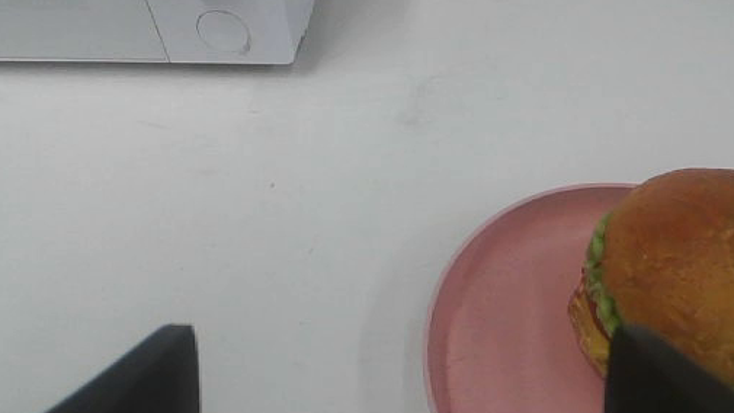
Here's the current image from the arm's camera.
Q: If only the right half of the picture were blacked out, would the burger be mostly blacked out too?
A: yes
Q: From the camera's view, which side of the gripper, left or right, is the same side the burger is on?
A: right
Q: Would pulling the round pink plate near (499, 361) to the left bring it closer to the centre of the photo?
A: yes
